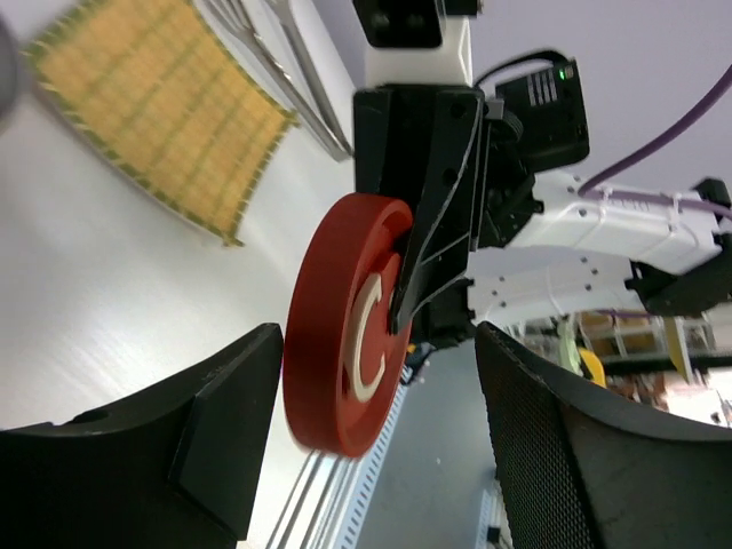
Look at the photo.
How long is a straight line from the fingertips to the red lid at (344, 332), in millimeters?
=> roughly 10 mm
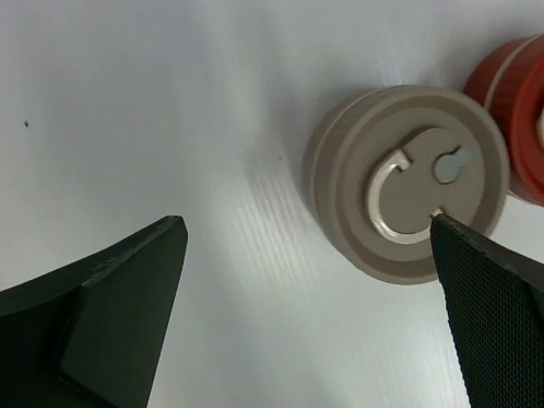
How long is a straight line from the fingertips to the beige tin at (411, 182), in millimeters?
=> roughly 107 mm
